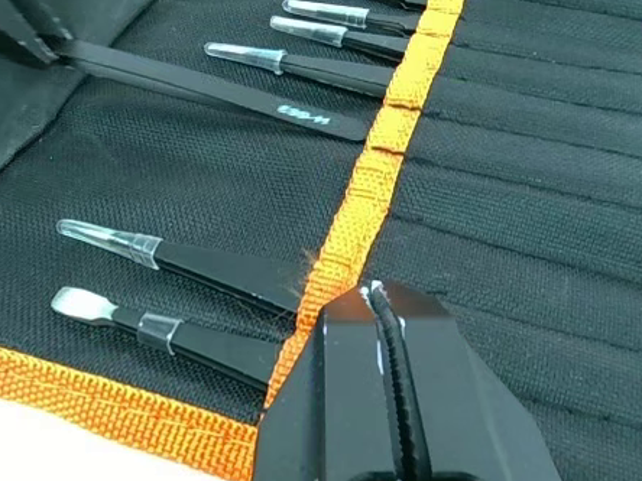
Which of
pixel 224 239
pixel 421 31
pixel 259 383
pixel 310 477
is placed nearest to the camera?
pixel 310 477

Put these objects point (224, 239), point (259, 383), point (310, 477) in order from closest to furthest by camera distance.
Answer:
point (310, 477) < point (259, 383) < point (224, 239)

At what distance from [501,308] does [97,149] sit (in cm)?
10.5

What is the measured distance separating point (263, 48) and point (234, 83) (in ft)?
0.056

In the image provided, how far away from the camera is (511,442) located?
0.201 ft

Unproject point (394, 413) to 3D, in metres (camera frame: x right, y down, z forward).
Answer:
(0.008, 0.020, 0.063)

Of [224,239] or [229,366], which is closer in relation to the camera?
[229,366]

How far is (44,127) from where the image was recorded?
14.8cm

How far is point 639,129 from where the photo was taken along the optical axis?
13.3cm

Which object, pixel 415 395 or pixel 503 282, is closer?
pixel 415 395

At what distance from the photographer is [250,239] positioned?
124mm

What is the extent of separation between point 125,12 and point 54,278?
88 millimetres

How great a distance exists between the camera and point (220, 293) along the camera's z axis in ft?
0.374

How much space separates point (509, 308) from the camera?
10.8 centimetres

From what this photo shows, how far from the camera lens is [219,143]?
0.466 ft

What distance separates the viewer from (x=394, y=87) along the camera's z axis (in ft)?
0.475

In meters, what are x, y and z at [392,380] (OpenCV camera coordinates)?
(0.009, 0.017, 0.068)

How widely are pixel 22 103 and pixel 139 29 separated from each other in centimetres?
4.2

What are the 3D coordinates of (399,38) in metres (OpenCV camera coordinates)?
(0.021, -0.056, 0.158)

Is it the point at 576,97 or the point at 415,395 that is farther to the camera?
the point at 576,97

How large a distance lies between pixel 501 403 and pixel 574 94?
101 mm

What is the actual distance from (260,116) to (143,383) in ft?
0.238

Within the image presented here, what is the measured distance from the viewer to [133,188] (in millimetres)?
136
